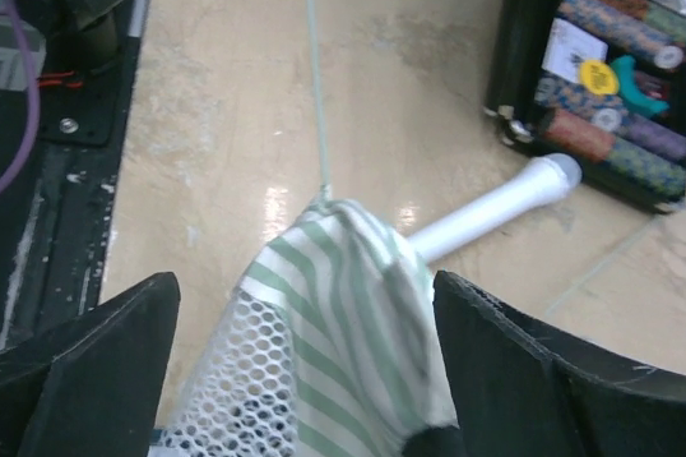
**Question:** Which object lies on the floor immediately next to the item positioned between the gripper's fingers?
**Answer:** A white rod with a rounded end

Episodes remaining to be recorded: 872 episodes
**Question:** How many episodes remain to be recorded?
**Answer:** There are 872 episodes remaining to be recorded.

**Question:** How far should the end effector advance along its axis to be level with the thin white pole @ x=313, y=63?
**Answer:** about 391 mm

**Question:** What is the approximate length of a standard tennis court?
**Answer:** About 23.8 metres

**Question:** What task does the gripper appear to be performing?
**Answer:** Handling a striped cloth and mesh item

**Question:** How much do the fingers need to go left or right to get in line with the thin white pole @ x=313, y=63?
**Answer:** 4 mm to the right

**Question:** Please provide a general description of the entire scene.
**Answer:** Two dark gripper fingers surround a green-and-white striped fabric item with a white mesh section and a pale cord, above a shiny beige floor. A white rod with a rounded end lies behind the fabric, and a black container of colourful patterned rolls and small items is at the upper right. Dark equipment with a purple cable runs along the left side.

